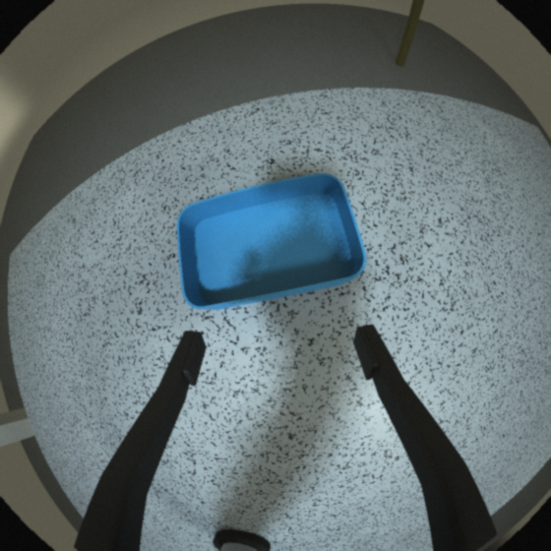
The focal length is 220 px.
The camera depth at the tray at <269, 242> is two hundred seventeen millimetres.
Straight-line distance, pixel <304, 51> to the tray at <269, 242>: two thousand one hundred twenty millimetres.
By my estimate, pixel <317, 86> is one thousand fifty-six millimetres from the camera.
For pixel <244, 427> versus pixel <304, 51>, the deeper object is pixel <304, 51>.
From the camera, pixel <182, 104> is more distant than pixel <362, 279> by nine hundred thirty-nine millimetres.
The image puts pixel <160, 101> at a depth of one thousand one hundred ninety-three millimetres.
